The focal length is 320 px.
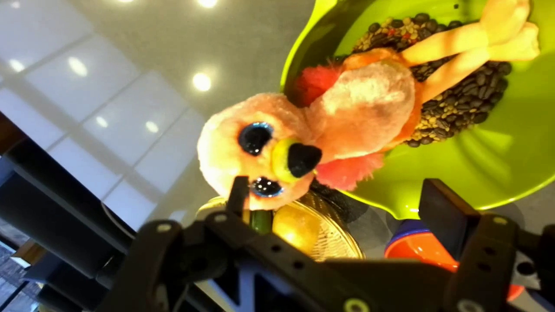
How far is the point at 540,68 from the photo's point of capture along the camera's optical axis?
0.688ft

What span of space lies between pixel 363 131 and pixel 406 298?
132 millimetres

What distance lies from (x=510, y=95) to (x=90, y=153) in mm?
623

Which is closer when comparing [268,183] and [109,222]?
[268,183]

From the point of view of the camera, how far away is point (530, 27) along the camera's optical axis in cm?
19.1

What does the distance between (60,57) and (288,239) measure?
390mm

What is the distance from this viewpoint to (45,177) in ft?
5.77

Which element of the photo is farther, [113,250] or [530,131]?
[113,250]

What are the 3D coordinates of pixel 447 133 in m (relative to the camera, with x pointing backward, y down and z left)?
(-0.280, -0.020, -0.148)

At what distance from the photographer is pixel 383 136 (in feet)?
0.68

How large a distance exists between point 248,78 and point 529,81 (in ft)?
0.80

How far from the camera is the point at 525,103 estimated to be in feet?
0.75

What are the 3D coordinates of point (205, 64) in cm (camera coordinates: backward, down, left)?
(-35.2, -10.2, 8.1)

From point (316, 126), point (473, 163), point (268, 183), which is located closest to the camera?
point (268, 183)

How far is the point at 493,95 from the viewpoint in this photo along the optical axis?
0.25 meters

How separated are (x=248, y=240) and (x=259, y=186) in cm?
9.1

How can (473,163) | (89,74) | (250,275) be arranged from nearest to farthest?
1. (250,275)
2. (473,163)
3. (89,74)

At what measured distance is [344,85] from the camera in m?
0.21

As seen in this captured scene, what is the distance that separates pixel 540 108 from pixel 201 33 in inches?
11.62

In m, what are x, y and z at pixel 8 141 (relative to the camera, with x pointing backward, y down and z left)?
(-2.013, -0.094, 1.709)

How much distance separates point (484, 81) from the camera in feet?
0.80

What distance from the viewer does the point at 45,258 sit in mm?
4202
